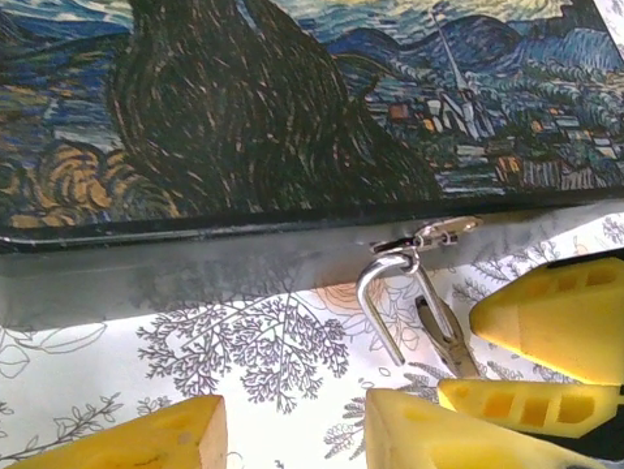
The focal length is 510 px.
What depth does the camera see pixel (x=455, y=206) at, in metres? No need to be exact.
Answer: 0.14
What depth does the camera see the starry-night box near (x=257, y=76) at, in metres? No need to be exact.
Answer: 0.13
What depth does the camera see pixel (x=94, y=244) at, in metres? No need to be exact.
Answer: 0.10
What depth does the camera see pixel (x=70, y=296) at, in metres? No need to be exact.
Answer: 0.13
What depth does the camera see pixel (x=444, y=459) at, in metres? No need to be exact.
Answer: 0.07
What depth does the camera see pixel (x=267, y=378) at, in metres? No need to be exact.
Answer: 0.19
